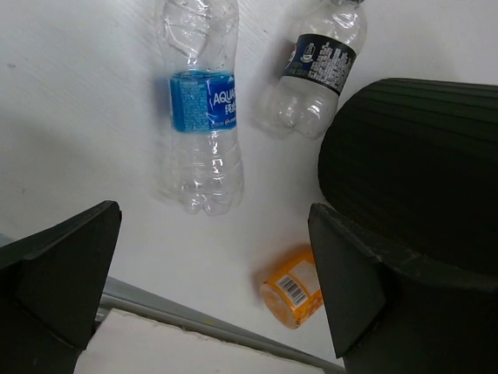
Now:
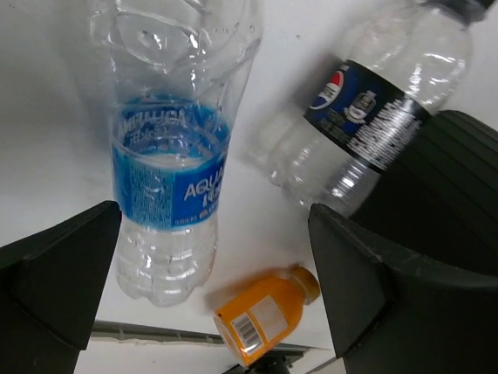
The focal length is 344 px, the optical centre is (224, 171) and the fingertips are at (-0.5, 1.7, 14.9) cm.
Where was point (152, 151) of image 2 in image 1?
[191, 74]
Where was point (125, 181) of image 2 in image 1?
[179, 101]
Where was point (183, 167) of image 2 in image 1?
[210, 78]
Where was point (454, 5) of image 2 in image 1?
out of view
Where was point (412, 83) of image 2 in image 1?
[335, 33]
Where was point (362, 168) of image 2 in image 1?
[321, 88]
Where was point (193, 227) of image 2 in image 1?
[222, 133]
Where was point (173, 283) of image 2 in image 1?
[217, 187]
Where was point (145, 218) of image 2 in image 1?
[193, 126]
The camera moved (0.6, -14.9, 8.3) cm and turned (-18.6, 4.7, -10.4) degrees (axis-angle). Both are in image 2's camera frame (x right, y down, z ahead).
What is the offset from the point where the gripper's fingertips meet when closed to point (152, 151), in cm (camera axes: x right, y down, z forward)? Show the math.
Match in image 1: (191, 74)
Lens distortion: small
Without the rotation = (191, 74) rotated by (18.6, -4.7, 10.4) degrees = (187, -74)
Disparity in y = -74 − 151 = -225 px
Pixels from centre = -74 − 171 = -245 px
Depth = (focal length × move down − pixels from centre × move ahead) ÷ disparity = (344 × (-14.9) − (-245) × 8.3) ÷ (-225) = (-5125.6 − (-2033.5)) ÷ (-225) = -3092.1 ÷ (-225) = 13.7 cm
Right of the camera = (x − centre x) × depth ÷ focal length = (152 − 224) × 13.7 ÷ 344 = -2.9 cm
Down from the camera = (y − centre y) × depth ÷ focal length = (151 − 171) × 13.7 ÷ 344 = -0.8 cm
From the fingertips = (right, down, depth) − fingertips = (-2.9, -0.8, 13.7) − (-0.5, 1.7, 14.9) = (-2.4, -2.5, -1.2) cm
Would closing now pinch that exact spot? no
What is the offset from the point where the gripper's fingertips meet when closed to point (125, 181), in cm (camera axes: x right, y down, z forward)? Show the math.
Match in image 1: (179, 101)
Lens distortion: small
Without the rotation = (179, 101) rotated by (18.6, -4.7, 10.4) degrees = (168, -41)
Disparity in y = -41 − 181 = -222 px
Pixels from centre = -41 − 171 = -212 px
Depth = (focal length × move down − pixels from centre × move ahead) ÷ disparity = (344 × (-14.9) − (-212) × 8.3) ÷ (-222) = (-5125.6 − (-1759.6)) ÷ (-222) = -3366 ÷ (-222) = 15.2 cm
Right of the camera = (x − centre x) × depth ÷ focal length = (125 − 224) × 15.2 ÷ 344 = -4.4 cm
Down from the camera = (y − centre y) × depth ÷ focal length = (181 − 171) × 15.2 ÷ 344 = 0.4 cm
From the fingertips = (right, down, depth) − fingertips = (-4.4, 0.4, 15.2) − (-0.5, 1.7, 14.9) = (-3.9, -1.3, 0.3) cm
Would closing now pinch that exact spot? maybe
